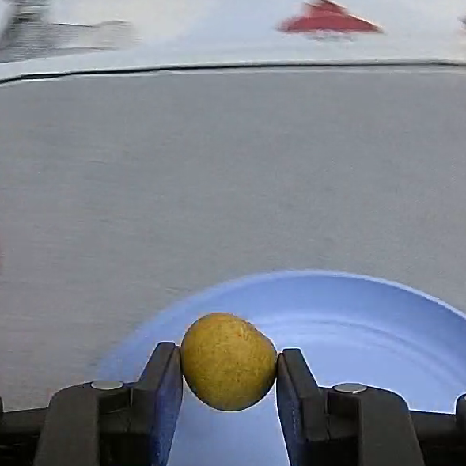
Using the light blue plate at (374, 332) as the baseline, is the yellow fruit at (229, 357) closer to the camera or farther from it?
closer
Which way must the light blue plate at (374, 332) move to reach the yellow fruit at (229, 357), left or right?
left
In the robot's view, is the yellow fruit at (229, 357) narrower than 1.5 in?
Yes
